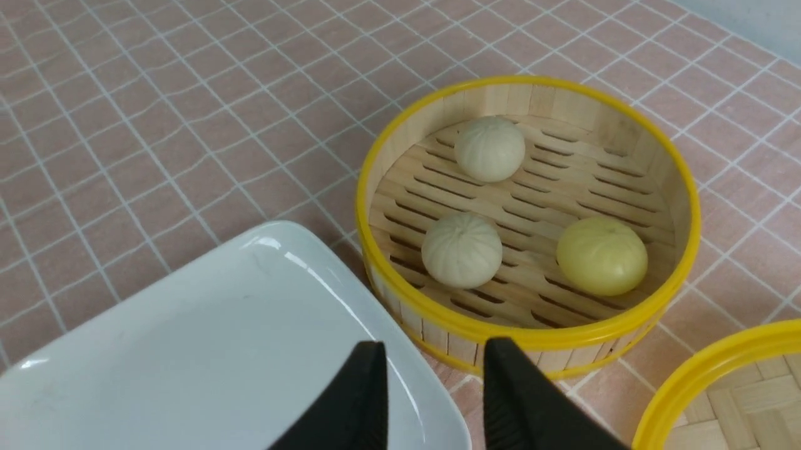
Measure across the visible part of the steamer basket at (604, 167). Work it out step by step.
Actual span ≈ 21.4 cm
Edge pixels: (357, 216), (699, 236)
Span in pixels = √((699 - 357)² + (236 - 216)²) = 343 px
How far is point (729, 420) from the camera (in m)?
0.336
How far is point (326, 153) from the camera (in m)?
0.499
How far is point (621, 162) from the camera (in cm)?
43.3
